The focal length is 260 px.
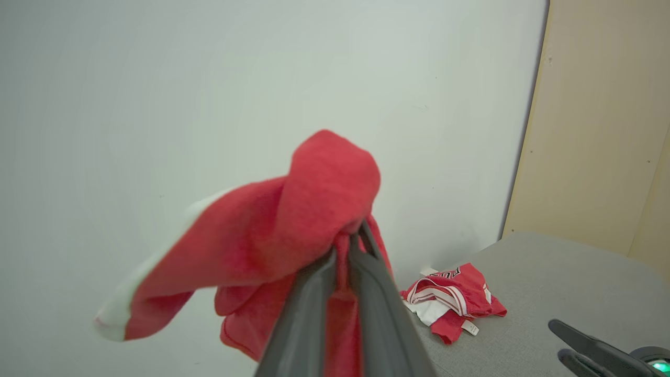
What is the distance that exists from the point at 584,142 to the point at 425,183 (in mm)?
899

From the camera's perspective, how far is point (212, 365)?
62.0cm

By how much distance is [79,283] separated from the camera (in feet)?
1.399

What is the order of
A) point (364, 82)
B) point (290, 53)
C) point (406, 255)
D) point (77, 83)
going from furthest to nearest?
point (406, 255) > point (364, 82) > point (290, 53) > point (77, 83)

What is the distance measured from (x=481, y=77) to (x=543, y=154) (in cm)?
61.5

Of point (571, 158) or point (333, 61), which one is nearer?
point (333, 61)

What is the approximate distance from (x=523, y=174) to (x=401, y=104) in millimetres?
1037

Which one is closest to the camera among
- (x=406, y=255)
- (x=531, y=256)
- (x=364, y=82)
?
(x=364, y=82)

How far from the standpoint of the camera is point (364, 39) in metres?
0.666

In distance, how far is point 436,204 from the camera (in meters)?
1.067

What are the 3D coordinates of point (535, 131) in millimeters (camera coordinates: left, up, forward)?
(-1067, 361, 1328)

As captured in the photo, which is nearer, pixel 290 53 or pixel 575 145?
pixel 290 53

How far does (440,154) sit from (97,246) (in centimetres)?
104.2

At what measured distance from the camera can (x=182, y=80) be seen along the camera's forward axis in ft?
1.486

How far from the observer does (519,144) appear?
147.1 cm

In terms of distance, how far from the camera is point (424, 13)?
0.772m

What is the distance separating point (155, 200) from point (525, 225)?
171.7cm

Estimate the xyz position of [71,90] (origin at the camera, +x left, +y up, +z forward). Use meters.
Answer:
(0.403, 0.166, 0.368)

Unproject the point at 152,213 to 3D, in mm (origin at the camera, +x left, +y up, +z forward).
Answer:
(345, -27, 475)

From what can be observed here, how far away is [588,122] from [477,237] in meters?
0.754

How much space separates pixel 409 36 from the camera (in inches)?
29.97

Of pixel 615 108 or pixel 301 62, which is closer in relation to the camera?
pixel 301 62

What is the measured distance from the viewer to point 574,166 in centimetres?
121.7
